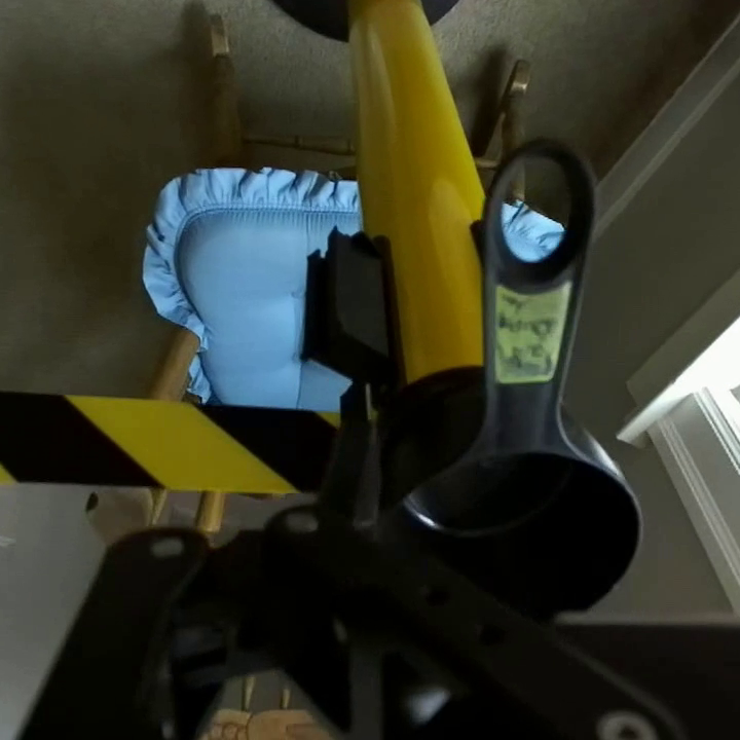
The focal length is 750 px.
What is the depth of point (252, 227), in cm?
81.9
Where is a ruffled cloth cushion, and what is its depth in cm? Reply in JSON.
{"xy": [243, 224], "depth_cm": 81.7}
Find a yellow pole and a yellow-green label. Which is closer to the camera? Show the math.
Yellow pole: at (420, 188), depth: about 32.4 cm
Yellow-green label: at (530, 315), depth: about 17.9 cm
Compare the depths: 17.9 < 32.4
Closer: yellow-green label
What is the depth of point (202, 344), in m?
0.899
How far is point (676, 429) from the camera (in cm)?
100.3
